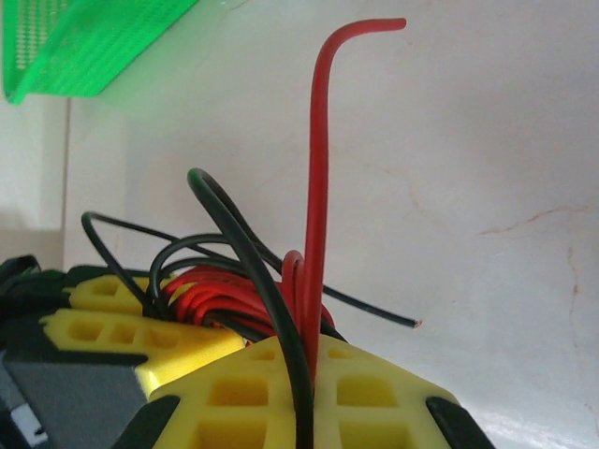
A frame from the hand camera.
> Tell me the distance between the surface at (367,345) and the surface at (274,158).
Approx. 14.8 centimetres.
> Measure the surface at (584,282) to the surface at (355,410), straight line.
Approx. 14.5 centimetres.
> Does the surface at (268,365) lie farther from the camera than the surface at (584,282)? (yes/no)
No.
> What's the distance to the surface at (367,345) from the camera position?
Approx. 21.9 centimetres.
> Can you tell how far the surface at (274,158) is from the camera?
Approx. 27.8 centimetres.
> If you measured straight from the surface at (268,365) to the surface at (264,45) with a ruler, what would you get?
Approx. 27.6 centimetres.
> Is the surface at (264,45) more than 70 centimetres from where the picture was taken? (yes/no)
No.
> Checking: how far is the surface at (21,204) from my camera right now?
Approx. 60.8 centimetres.
